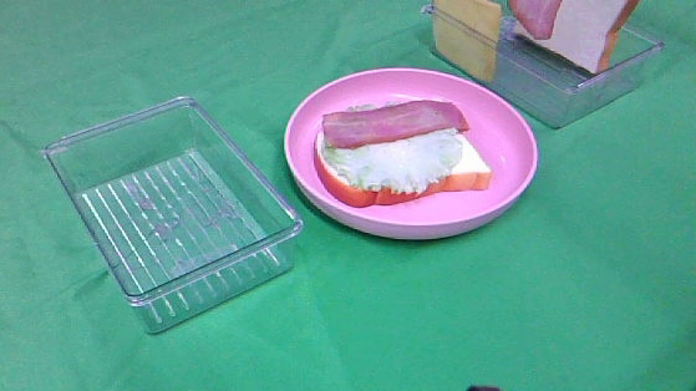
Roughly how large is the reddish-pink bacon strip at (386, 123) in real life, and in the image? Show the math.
Real size ≈ 12.3 cm
Edge pixels: (324, 133), (461, 112)
Apparent size = √((461 - 324)² + (133 - 112)²) = 139 px
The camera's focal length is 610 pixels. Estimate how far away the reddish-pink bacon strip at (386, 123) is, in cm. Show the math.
Distance = focal length × real size / apparent size = 610 × 12.3 / 139 = 54.0 cm
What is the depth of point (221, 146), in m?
0.515
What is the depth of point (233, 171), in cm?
51.1
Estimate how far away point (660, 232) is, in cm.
49.1
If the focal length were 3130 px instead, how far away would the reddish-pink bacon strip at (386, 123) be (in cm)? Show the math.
Distance = focal length × real size / apparent size = 3130 × 12.3 / 139 = 277.0 cm
